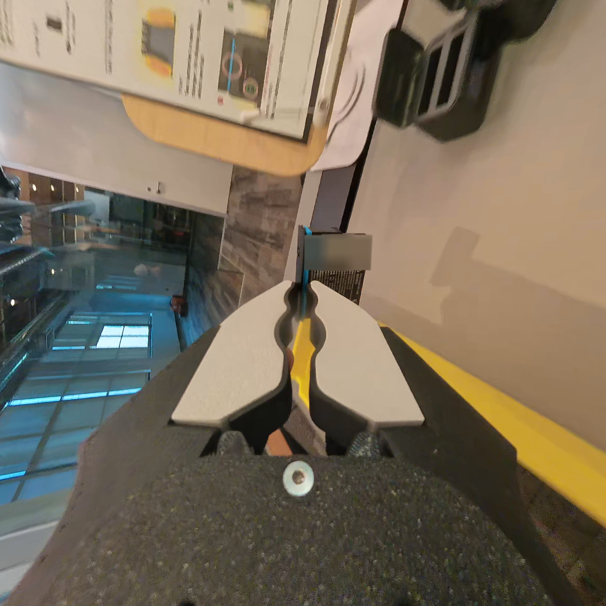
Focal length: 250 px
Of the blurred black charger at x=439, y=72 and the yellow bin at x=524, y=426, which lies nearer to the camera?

The yellow bin.

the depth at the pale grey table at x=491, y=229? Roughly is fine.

Somewhere near 23 cm.

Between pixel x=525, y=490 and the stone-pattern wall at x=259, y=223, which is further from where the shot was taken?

The stone-pattern wall at x=259, y=223 is further away.

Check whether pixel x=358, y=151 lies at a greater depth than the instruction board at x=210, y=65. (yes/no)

yes

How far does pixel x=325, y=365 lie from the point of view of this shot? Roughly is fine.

Around 8 cm.

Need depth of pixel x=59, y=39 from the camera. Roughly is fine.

Estimated at 27 cm.

